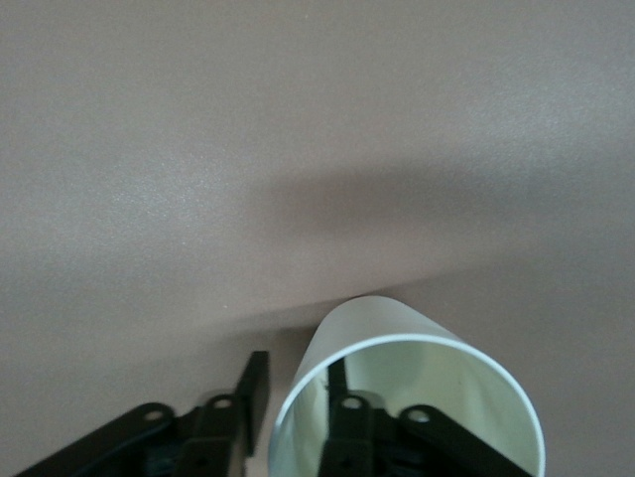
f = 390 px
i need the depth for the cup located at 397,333 10.8 cm
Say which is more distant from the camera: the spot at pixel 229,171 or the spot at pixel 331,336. the spot at pixel 229,171
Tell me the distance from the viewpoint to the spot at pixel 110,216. 18.0 cm
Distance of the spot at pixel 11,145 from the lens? 17.6 cm
